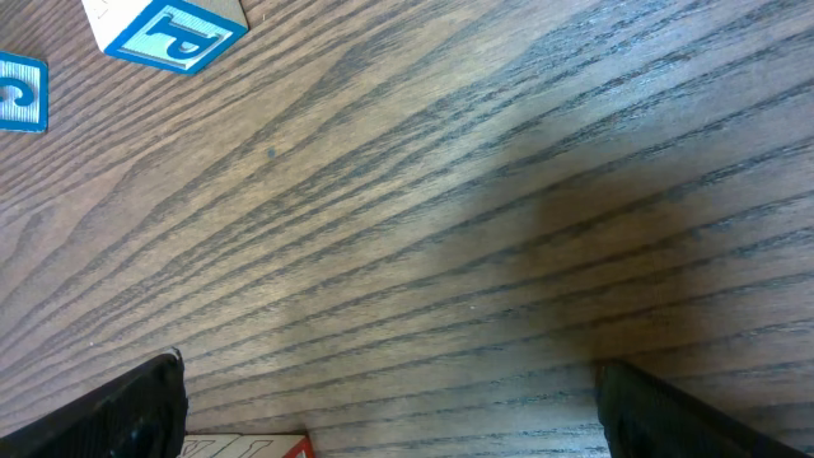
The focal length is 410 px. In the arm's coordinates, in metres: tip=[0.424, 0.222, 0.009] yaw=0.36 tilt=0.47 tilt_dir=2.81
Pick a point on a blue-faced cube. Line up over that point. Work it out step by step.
Blue-faced cube: pixel (172, 29)
Spot straight below the gripper: (432, 341)
Gap right in the image ≈ -0.072 m
Gap up in the image ≈ 0.086 m
Image right, in the arm's axes = (cos(yaw), sin(yaw)) = (cos(0.36), sin(0.36)) = (0.936, 0.352)
Image up, in the arm's axes = (-sin(yaw), cos(yaw)) = (-0.352, 0.936)
Move = gap right · image right + gap up · image up = -0.072 · (0.936, 0.352) + 0.086 · (-0.352, 0.936) = (-0.098, 0.055) m
New position = tip + move = (0.424, 0.222) + (-0.098, 0.055) = (0.326, 0.277) m
Length of the move = √((-0.098)² + 0.055²) = 0.112 m
Lined up before the move (within 0.02 m)? 0.112 ≥ 0.02, so no
